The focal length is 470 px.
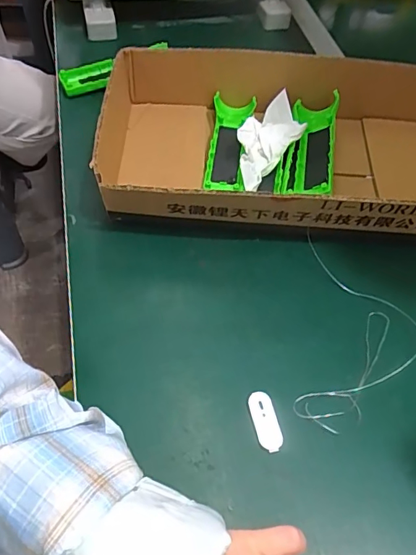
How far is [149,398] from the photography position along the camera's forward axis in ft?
1.322

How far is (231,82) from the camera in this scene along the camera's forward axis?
1.949 feet

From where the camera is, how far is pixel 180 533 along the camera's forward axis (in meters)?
0.236

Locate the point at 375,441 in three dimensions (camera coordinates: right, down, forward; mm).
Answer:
(140, 137, 388)

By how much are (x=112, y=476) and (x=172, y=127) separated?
48.6 centimetres

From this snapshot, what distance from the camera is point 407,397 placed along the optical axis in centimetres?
41.5

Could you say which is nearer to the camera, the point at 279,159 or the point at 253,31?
the point at 279,159

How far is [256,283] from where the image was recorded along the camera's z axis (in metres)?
0.475

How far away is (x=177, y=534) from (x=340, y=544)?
0.540ft

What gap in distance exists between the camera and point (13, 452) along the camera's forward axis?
24.7 centimetres

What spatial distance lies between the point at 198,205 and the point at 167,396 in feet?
0.612

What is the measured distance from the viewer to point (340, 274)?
491 mm

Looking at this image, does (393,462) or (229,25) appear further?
(229,25)

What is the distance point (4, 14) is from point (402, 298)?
175.9cm

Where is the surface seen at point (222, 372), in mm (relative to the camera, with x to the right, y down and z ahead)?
(13, 85, 418)

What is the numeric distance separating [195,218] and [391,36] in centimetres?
114.8

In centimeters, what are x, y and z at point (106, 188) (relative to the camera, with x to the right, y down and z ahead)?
(-9.7, -8.5, 44.8)

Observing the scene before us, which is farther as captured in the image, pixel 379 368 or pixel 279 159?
pixel 279 159

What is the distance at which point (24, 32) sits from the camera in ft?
5.620

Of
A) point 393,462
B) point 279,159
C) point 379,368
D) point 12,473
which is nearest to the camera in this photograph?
point 12,473

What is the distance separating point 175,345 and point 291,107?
358mm

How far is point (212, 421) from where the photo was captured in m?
0.392

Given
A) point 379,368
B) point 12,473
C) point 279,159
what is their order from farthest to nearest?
point 279,159
point 379,368
point 12,473
